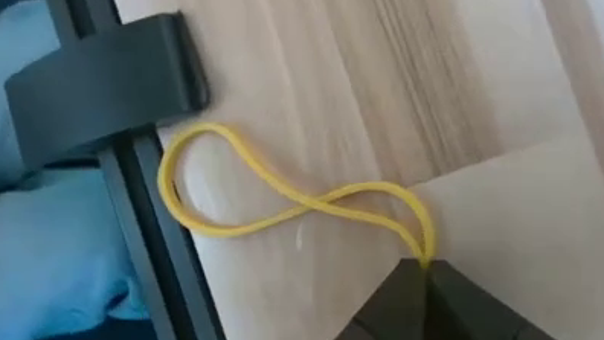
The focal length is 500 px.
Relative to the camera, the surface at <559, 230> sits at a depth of 3.6 in.
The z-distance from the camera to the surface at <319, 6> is 4.3 in.
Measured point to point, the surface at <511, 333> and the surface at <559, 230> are 1.3 in apart.
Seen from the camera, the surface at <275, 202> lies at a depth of 4.6 in.
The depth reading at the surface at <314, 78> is 4.3 in.
